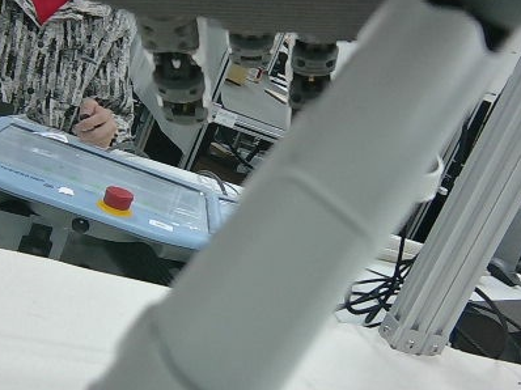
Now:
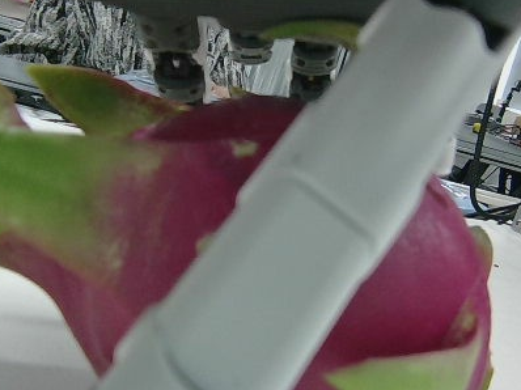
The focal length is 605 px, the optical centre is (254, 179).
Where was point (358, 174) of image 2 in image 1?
moved
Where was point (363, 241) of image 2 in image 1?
moved
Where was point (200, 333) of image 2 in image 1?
moved
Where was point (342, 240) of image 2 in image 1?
moved
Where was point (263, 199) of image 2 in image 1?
moved
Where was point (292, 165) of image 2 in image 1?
moved
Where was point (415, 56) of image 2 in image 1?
moved
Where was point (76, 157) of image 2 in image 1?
out of view
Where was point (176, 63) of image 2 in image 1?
on the gripper
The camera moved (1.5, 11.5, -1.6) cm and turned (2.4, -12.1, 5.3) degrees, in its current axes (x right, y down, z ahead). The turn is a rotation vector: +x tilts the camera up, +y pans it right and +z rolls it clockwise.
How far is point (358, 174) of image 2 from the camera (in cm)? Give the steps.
Match in image 1: it moved, so can't triangulate
Depth by eye ≈ 6.8 cm
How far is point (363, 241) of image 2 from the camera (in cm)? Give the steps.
Match in image 1: it moved, so can't triangulate
Depth by eye ≈ 6.9 cm
